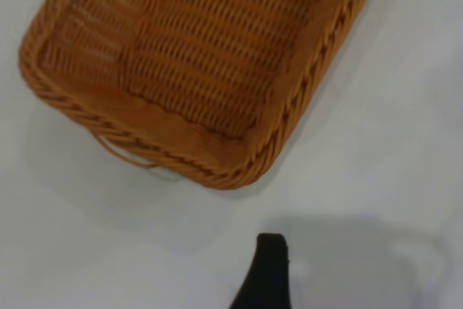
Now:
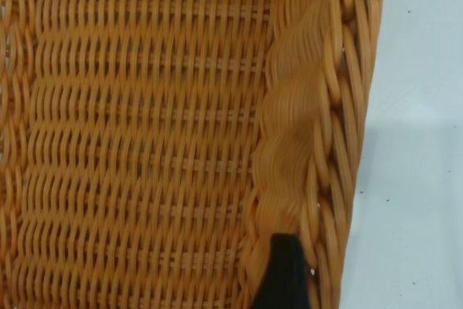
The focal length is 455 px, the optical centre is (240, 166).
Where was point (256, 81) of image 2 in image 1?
out of view
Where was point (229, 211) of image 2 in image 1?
[271, 60]
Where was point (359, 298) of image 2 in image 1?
[325, 129]
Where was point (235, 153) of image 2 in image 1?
[287, 29]
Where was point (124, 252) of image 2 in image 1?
[205, 63]
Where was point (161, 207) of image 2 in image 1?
[234, 45]
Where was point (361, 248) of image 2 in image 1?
[335, 103]
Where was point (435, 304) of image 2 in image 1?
[363, 144]
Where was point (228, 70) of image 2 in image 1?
out of view
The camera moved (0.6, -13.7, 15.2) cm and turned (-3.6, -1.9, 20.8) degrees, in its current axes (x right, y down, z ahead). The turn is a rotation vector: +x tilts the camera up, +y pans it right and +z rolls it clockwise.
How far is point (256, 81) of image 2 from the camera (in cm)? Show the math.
In image 1: out of view, so can't triangulate
Depth ≈ 21.1 cm
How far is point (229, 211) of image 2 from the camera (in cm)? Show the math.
In image 1: (271, 60)
Lens distortion: small
Without the rotation = (271, 60) rotated by (3.6, 1.9, -20.8) degrees = (241, 23)
Disparity in y = 23 - 211 = -188 px
Pixels from centre = 23 - 166 = -143 px
Depth = (focal length * move down - pixels from centre * move ahead) / disparity = (455 * (-13.7) - (-143) * 15.2) / (-188) = (-6233.5 - (-2173.6)) / (-188) = -4059.9 / (-188) = 21.6 cm
